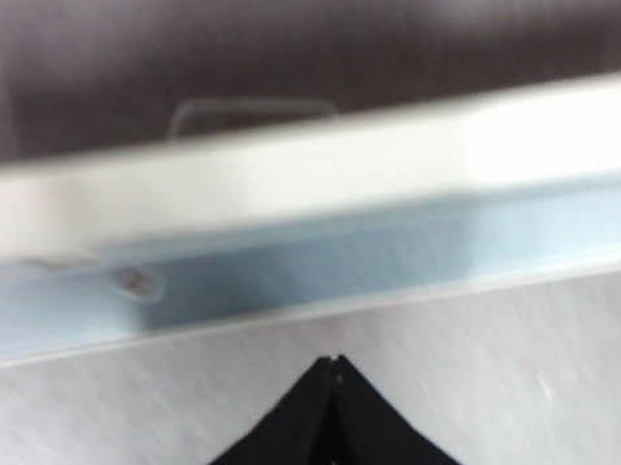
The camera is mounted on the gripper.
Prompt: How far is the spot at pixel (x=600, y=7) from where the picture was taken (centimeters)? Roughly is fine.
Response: 18 centimeters

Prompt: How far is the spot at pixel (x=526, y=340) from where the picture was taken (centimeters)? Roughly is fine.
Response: 20 centimeters

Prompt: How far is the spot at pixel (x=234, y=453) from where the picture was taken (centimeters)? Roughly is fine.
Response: 9 centimeters

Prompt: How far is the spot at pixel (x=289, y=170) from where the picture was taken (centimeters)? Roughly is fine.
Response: 14 centimeters

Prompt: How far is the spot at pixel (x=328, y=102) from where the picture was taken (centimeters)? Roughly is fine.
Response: 18 centimeters

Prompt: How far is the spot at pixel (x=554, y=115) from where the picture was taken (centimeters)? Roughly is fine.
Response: 14 centimeters

